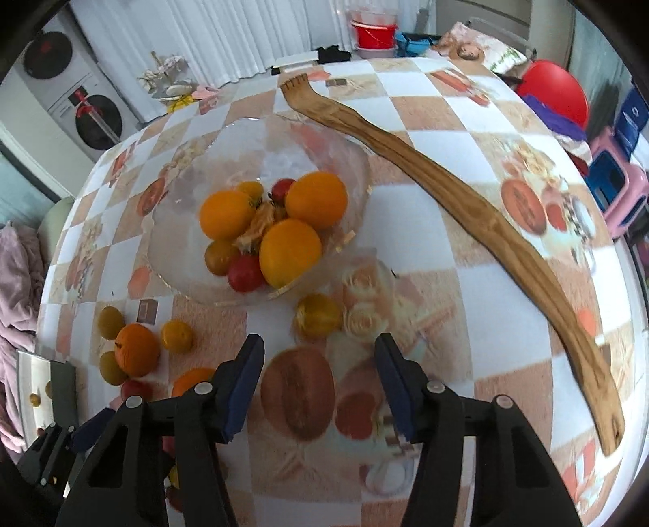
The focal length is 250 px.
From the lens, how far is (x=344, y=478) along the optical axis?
0.100 meters

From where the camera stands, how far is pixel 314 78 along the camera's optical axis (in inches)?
9.58

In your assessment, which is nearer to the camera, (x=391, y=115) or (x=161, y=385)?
(x=161, y=385)

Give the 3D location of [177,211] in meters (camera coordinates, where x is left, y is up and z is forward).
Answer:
(0.091, 0.042, 0.138)

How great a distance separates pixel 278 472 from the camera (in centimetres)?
10.7

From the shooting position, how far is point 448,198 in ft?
0.457

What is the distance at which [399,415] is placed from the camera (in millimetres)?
76

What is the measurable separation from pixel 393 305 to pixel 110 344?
233mm

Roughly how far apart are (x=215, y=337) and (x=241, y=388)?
7.0 centimetres

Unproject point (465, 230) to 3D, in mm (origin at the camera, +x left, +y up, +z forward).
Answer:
(-94, 29, 138)

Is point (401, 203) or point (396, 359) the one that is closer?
point (396, 359)

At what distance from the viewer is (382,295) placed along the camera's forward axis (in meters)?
0.134

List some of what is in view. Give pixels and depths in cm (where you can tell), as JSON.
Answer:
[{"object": "glass bowl", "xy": [191, 260]}, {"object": "lone yellow tomato", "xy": [317, 315], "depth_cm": 11.9}, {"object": "long wooden back scratcher", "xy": [479, 219], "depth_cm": 12.8}]

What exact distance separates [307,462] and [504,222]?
18.4cm

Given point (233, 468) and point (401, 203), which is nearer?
point (233, 468)

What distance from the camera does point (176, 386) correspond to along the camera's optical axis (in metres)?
0.105

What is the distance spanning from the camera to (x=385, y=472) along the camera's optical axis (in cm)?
9.8

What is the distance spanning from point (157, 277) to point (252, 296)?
9.9cm
